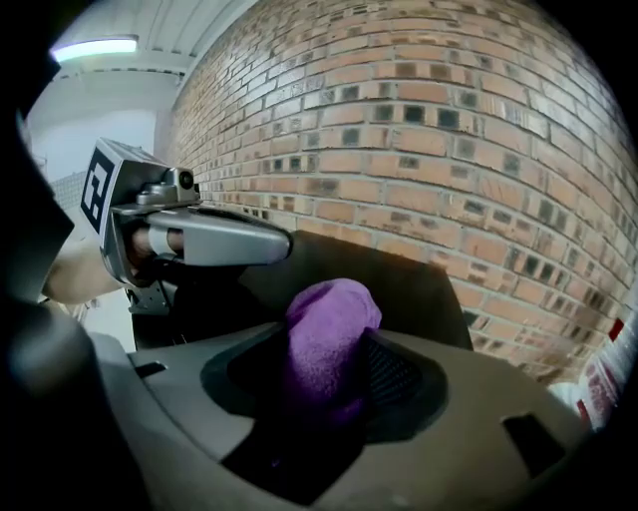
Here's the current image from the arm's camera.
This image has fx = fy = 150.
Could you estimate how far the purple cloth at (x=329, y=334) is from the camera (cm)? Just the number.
8.2

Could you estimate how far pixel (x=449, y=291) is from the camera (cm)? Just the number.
20.2

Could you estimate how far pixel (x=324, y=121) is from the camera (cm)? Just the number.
31.9

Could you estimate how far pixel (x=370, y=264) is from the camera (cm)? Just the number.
27.7

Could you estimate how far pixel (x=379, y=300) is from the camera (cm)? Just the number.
18.7

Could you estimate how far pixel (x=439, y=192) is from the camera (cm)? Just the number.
24.8

